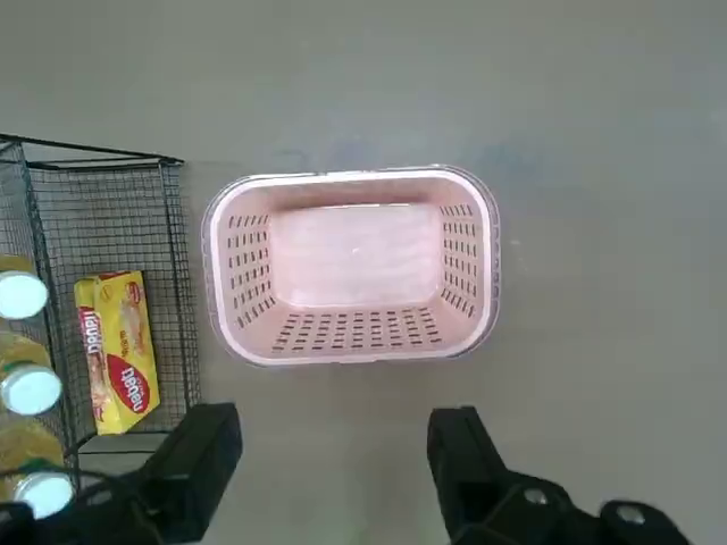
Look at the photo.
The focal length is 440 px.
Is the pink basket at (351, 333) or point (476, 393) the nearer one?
pink basket at (351, 333)
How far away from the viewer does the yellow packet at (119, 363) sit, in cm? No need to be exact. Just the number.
56
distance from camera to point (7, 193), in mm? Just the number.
603
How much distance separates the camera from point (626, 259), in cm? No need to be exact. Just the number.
61
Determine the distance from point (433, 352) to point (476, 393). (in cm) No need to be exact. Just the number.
23
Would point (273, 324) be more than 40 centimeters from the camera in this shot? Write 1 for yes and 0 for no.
1
